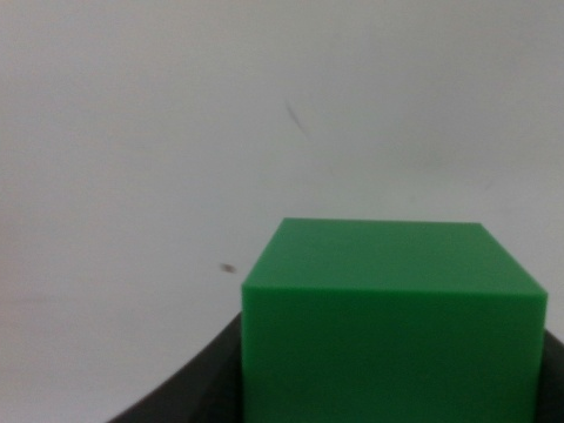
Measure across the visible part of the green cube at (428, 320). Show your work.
True size ≈ 5.3 cm
Opposite edges: (242, 320), (543, 320)
Apparent size = 543 − 242 = 301 px
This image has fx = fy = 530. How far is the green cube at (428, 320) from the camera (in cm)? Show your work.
Depth = focal length × true size ÷ apparent size = 530 × 5.3 ÷ 301 = 9.3 cm
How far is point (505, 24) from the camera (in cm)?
19.3
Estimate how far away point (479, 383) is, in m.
0.095
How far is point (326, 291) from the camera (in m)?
0.093
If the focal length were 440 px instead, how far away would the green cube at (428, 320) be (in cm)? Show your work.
Depth = focal length × true size ÷ apparent size = 440 × 5.3 ÷ 301 = 7.7 cm
